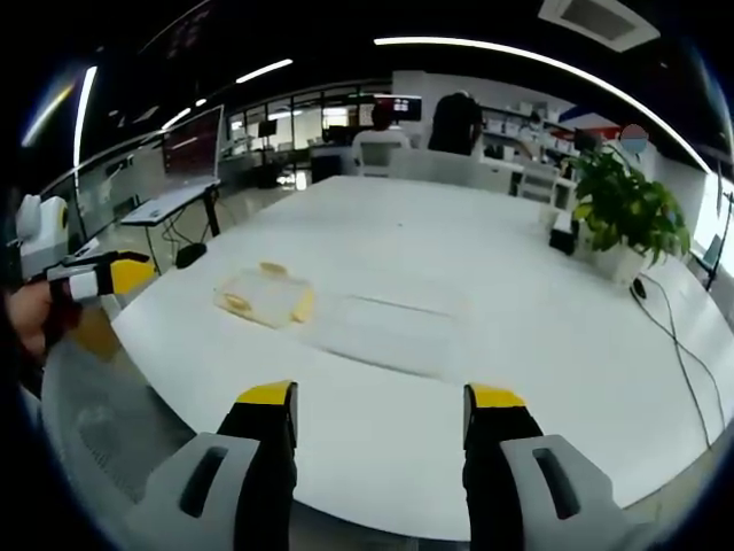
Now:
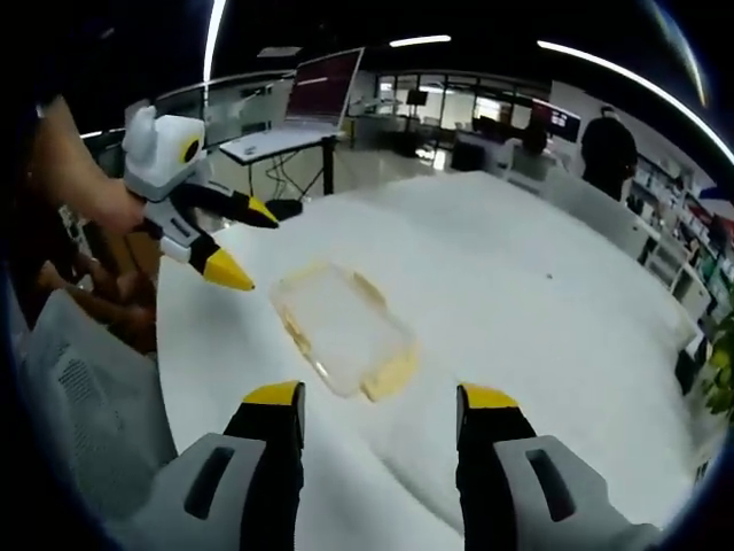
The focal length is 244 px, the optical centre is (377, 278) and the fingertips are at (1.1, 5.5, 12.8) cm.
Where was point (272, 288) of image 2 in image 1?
[211, 297]
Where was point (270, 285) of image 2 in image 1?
[208, 296]
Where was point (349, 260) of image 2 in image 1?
[255, 263]
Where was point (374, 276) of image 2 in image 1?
[274, 264]
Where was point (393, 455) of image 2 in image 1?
[331, 345]
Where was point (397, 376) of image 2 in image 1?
[310, 305]
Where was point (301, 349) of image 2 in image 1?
[245, 317]
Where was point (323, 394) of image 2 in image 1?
[268, 332]
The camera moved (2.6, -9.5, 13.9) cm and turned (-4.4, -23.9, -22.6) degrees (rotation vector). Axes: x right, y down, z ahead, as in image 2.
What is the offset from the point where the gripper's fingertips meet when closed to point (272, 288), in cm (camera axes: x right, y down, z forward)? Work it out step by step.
Match in image 1: (211, 297)
Lens distortion: too large to triangulate
Depth ≈ 30.7 cm
Right of the camera ≈ -14.2 cm
Down from the camera ≈ 1.3 cm
From the fingertips = (right, down, depth) - fingertips = (-14.2, 1.3, 30.7) - (1.1, 5.5, 12.8) = (-15.3, -4.2, 17.9) cm
Between the fingers? no
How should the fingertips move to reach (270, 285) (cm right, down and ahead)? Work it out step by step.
Match in image 1: (208, 296)
Lens distortion: too large to triangulate
Depth ≈ 31.3 cm
Right of the camera ≈ -14.9 cm
Down from the camera ≈ 0.9 cm
From the fingertips = (right, down, depth) - fingertips = (-14.9, 0.9, 31.3) - (1.1, 5.5, 12.8) = (-16.0, -4.6, 18.5) cm
Between the fingers? no
